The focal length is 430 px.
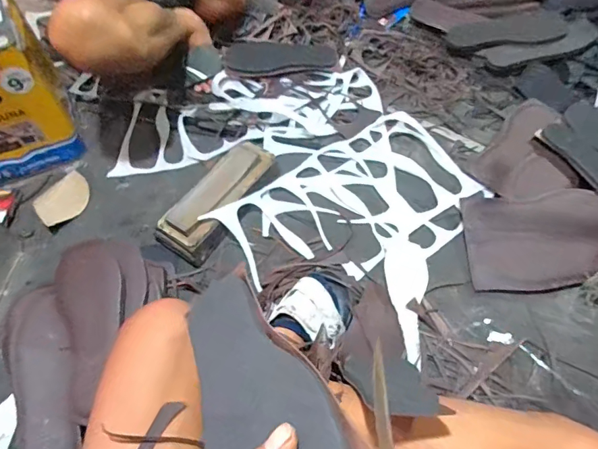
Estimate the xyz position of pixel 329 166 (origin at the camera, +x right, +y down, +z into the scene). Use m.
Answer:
(0.059, -0.113, 0.838)

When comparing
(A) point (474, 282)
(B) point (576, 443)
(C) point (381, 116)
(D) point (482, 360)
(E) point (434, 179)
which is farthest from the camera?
(C) point (381, 116)

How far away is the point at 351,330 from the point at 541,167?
47.8cm

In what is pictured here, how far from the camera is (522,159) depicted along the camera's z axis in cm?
80.3

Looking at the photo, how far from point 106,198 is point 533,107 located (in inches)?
34.31

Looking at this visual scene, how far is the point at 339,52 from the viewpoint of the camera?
1011mm

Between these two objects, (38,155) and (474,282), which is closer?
(474,282)

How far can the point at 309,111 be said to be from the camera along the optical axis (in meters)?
0.917

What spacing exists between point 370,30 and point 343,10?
9.3 centimetres

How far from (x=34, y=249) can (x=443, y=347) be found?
705 millimetres

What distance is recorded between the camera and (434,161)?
0.838 m

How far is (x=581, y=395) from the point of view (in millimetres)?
596

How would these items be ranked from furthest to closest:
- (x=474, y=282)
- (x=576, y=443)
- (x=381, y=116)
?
(x=381, y=116) > (x=474, y=282) > (x=576, y=443)

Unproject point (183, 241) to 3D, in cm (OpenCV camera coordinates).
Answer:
(-18.9, 2.8, 70.6)

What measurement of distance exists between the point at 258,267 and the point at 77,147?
1.635ft

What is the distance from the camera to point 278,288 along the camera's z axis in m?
0.675

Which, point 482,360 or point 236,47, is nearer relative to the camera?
point 482,360

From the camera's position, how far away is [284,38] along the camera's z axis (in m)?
1.017

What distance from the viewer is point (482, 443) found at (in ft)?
1.250

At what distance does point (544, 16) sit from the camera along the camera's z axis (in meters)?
0.986

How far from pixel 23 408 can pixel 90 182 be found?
1.398ft

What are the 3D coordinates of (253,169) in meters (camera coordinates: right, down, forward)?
(-0.082, -0.099, 0.783)
